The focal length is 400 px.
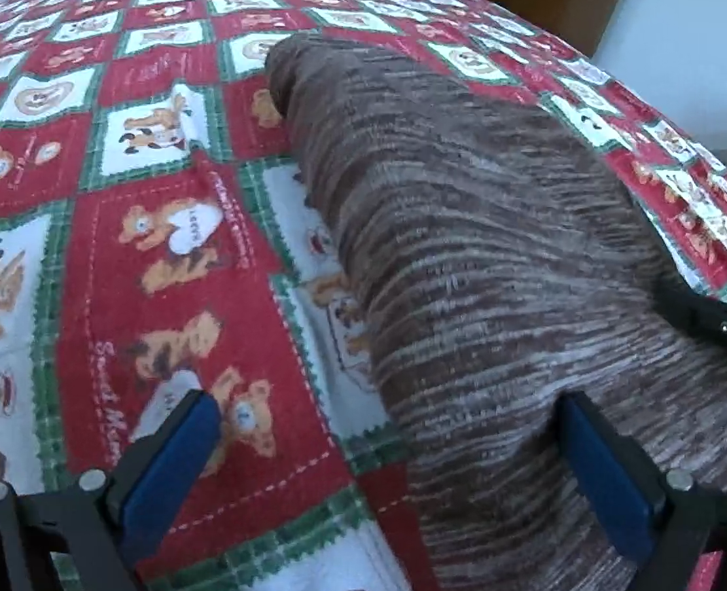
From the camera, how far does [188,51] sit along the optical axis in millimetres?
262

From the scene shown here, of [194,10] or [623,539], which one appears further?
[194,10]

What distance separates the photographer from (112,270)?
0.133 metres

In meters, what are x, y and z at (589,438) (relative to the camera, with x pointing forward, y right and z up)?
(0.080, 0.053, -0.035)

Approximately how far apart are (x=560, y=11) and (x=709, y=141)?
1182 mm

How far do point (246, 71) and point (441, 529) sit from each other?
0.286 metres

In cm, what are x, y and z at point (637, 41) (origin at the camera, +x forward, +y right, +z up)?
(144.6, 146.4, 136.1)

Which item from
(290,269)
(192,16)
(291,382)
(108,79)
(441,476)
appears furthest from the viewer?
(192,16)

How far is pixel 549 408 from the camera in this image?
96 mm

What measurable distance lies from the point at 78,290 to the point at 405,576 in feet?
0.480

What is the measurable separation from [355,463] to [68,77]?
13.39 inches

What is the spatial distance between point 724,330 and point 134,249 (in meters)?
0.259

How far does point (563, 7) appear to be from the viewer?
171.4cm

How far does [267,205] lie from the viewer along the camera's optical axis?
16.9 centimetres

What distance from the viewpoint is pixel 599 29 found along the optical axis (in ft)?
5.156

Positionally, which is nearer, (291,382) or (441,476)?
(441,476)

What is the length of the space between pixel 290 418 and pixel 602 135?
35.2cm

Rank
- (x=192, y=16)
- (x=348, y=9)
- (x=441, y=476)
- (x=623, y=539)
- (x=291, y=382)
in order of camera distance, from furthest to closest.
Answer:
(x=348, y=9) → (x=192, y=16) → (x=291, y=382) → (x=441, y=476) → (x=623, y=539)

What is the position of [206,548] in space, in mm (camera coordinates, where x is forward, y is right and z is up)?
(86, -43, -68)

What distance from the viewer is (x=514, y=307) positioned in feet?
0.346

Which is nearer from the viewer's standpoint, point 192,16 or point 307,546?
point 307,546

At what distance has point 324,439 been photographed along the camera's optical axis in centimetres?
11.3

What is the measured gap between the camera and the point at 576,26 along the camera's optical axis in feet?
5.567
